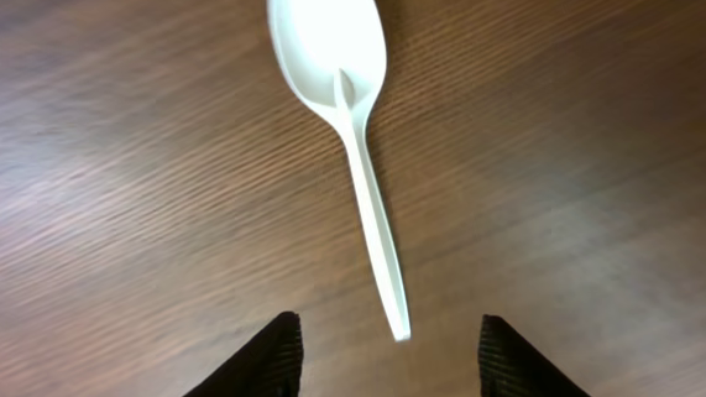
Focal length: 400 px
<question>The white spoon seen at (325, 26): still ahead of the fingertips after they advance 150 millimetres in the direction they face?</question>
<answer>Nope</answer>
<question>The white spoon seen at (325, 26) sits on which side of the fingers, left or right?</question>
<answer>Left</answer>
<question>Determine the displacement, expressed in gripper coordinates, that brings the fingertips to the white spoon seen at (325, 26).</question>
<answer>Left by 23 millimetres, up by 63 millimetres and forward by 82 millimetres</answer>
